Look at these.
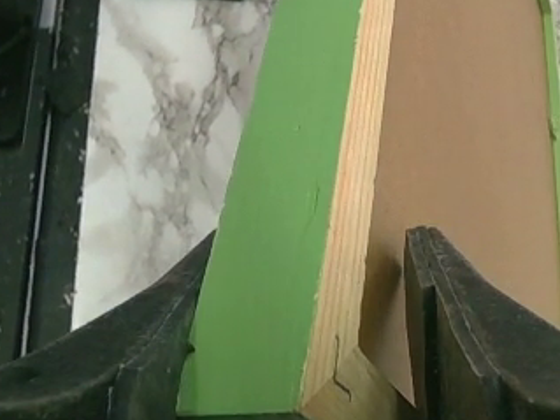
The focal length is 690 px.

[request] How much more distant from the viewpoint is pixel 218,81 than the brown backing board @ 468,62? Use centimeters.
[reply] 29.6 cm
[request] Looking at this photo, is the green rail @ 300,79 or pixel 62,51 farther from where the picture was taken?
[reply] pixel 62,51
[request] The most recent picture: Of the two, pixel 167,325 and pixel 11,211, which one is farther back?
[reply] pixel 11,211
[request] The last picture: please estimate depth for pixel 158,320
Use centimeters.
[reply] 9.7 cm
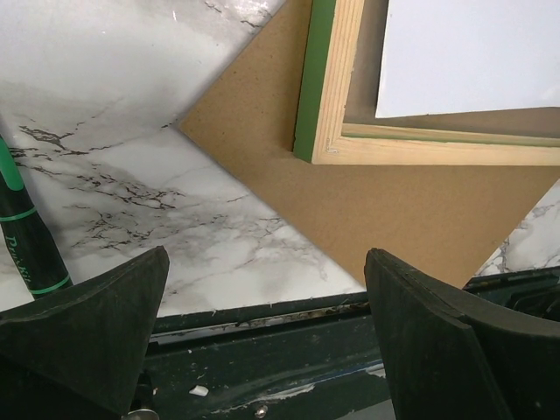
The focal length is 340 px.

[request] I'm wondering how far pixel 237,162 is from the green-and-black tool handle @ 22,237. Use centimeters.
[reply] 10.0 cm
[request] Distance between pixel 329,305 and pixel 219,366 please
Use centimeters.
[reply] 9.4 cm
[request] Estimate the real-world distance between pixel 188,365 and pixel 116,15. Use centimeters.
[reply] 20.4 cm
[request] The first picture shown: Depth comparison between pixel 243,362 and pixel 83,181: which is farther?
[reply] pixel 83,181
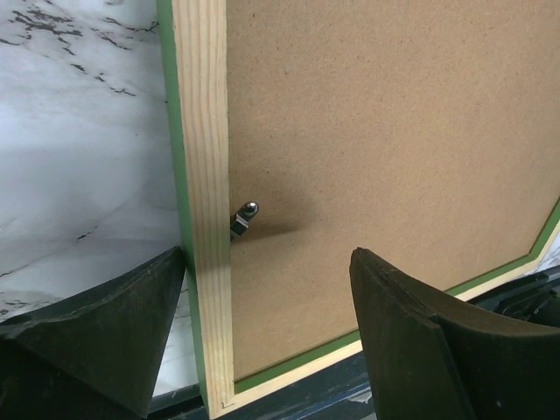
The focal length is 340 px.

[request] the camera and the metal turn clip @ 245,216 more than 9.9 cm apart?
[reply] yes
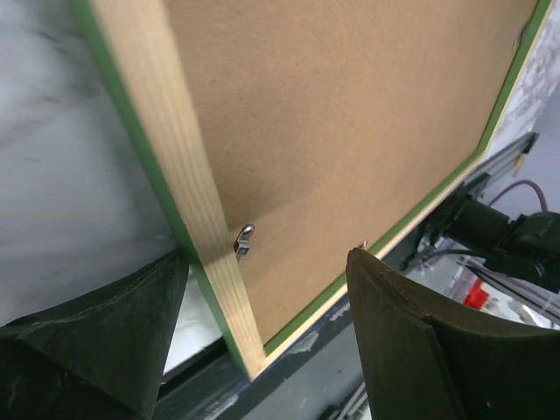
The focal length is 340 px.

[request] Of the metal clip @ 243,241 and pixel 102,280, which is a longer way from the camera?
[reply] the metal clip @ 243,241
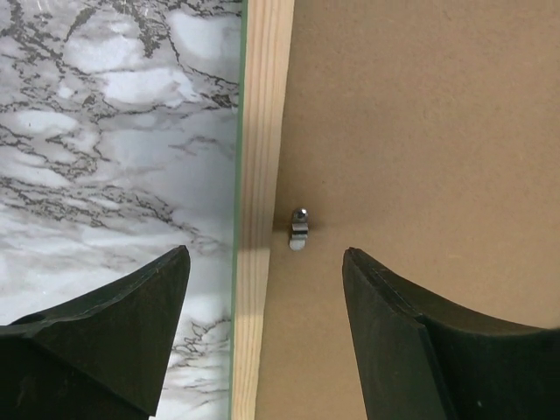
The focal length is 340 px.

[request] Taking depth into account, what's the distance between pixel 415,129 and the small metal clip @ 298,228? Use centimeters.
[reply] 7.1 cm
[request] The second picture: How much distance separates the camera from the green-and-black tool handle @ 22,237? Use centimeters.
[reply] 14.0 cm
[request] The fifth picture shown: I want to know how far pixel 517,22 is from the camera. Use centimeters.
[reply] 14.0 cm
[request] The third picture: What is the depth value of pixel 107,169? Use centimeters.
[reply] 12.0 cm
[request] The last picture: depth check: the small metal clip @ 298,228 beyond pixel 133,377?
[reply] yes
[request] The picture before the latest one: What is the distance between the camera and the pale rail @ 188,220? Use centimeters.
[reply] 12.1 cm
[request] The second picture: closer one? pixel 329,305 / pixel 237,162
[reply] pixel 237,162
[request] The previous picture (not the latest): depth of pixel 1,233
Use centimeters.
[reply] 9.4 cm
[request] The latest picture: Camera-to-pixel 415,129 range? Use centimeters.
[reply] 15.5 cm
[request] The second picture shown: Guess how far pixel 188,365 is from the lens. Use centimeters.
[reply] 22.9 cm
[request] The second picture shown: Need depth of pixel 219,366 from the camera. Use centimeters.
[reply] 24.1 cm
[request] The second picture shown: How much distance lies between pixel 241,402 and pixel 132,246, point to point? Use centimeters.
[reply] 16.2 cm
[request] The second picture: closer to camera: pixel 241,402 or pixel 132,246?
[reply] pixel 132,246
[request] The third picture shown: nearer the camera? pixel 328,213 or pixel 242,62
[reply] pixel 242,62
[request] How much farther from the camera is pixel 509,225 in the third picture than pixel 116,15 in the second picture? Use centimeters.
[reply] 15.0 cm
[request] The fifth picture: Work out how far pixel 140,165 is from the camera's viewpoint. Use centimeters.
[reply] 14.6 cm
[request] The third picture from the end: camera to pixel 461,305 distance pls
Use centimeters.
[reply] 8.5 cm
